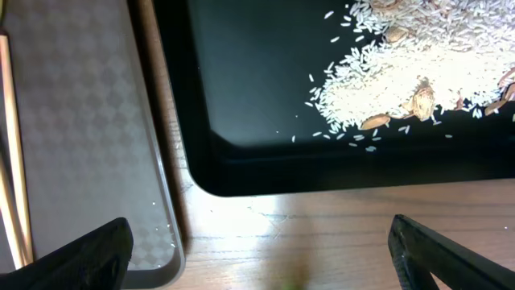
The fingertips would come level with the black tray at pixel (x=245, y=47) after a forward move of 13.1 centimetres.
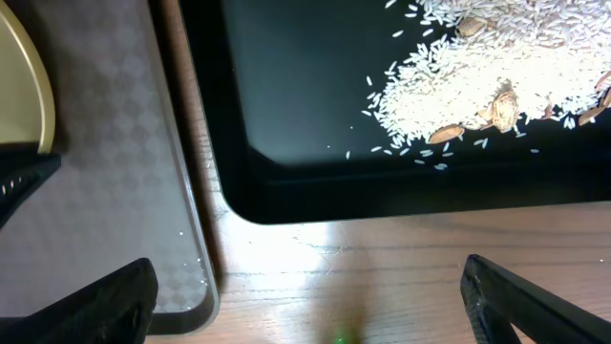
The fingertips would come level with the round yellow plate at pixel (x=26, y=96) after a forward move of 13.4 centimetres.
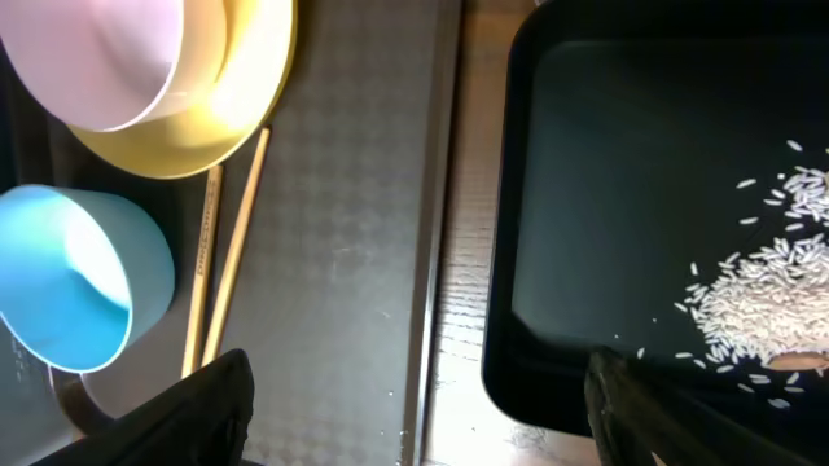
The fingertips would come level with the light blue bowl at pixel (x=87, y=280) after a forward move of 18.9 centimetres.
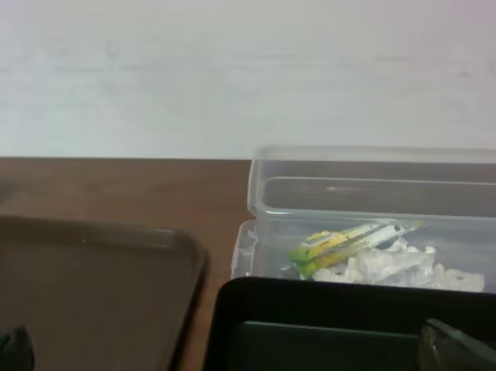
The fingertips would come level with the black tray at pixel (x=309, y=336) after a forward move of 16.9 centimetres.
